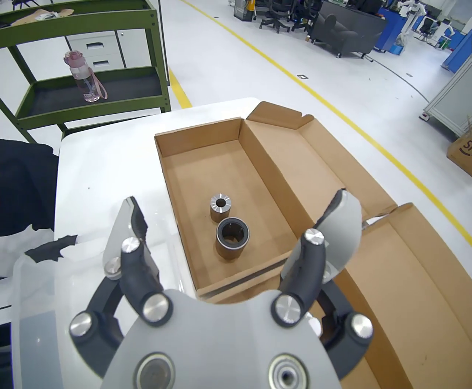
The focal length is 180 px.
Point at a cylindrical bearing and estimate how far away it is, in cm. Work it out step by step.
Location: (220, 203)
Edge pixels: (210, 207), (230, 207)
Size in the image = 230 - 210 = 20 px
Actual size ≈ 3.5 cm
Distance = focal length × actual size / size in the image = 180 × 3.5 / 20 = 31.5 cm
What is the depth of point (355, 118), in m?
1.615
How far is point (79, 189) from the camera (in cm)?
36.7
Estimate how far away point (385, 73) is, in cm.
238.3
